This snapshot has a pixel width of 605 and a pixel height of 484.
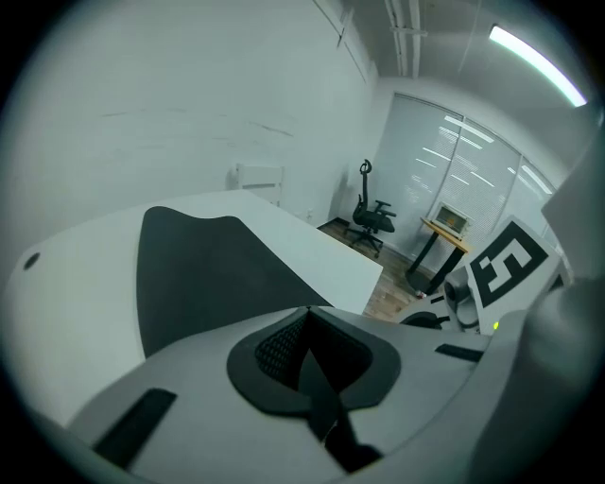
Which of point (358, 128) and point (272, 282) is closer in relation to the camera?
point (272, 282)

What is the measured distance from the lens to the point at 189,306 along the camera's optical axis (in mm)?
142

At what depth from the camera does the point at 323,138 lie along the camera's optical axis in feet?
3.762

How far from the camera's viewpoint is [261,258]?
0.816ft

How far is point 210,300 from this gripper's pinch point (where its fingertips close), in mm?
140

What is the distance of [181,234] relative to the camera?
0.246m

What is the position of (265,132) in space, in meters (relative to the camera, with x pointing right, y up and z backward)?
(-0.219, 0.627, -0.697)

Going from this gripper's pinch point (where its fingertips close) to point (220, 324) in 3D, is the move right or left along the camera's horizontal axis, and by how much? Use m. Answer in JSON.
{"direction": "left", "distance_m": 0.103}

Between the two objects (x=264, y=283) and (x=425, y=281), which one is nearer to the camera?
(x=264, y=283)

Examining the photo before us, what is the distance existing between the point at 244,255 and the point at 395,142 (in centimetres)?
262.4

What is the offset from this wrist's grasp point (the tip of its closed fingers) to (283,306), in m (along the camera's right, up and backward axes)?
(-0.034, -0.035, -0.069)

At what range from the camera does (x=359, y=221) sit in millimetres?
1925

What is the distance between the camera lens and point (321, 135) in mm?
1106

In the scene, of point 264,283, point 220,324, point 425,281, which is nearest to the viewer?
point 220,324

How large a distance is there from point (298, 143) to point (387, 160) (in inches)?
68.63

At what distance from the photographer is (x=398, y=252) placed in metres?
2.194

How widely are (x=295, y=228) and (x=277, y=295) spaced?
0.214 meters

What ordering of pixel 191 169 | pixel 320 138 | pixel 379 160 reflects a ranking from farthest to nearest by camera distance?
pixel 379 160 → pixel 320 138 → pixel 191 169

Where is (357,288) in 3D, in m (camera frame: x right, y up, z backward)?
(0.097, -0.085, -0.236)

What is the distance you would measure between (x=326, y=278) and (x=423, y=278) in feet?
7.141

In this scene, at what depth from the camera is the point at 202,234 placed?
0.264 meters

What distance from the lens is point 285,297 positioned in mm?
193

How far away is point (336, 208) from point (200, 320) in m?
2.354

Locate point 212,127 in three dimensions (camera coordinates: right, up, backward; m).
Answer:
(-0.403, 0.506, -0.469)

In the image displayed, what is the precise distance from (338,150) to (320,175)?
0.425 meters

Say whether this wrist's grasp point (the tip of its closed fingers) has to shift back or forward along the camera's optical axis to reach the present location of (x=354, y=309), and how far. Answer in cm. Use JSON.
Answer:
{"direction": "forward", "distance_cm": 8.8}

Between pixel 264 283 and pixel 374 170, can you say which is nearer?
pixel 264 283
